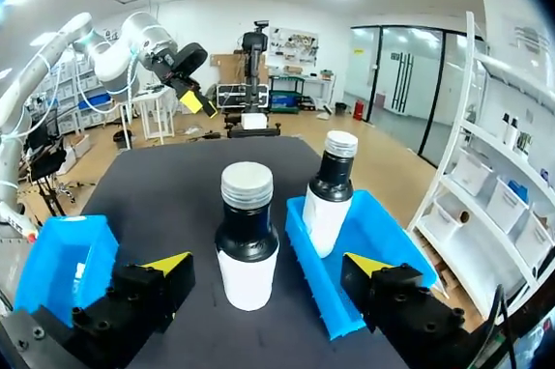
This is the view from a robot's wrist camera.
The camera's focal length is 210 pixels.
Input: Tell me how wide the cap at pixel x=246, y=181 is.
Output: 1.5 inches.
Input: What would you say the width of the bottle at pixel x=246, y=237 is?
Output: 2.3 inches.
